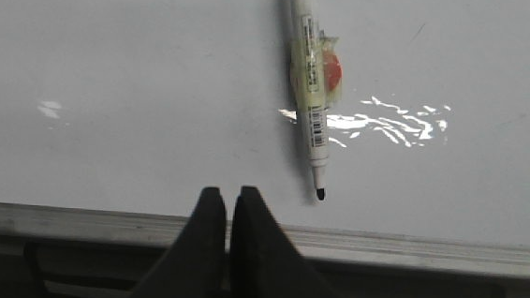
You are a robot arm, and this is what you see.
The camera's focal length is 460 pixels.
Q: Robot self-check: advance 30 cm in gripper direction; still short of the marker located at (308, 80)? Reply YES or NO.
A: NO
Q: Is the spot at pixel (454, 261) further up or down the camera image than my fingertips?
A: down
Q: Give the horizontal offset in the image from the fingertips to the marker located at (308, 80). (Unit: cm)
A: 4.6 cm right
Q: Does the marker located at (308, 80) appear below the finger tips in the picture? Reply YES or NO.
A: NO
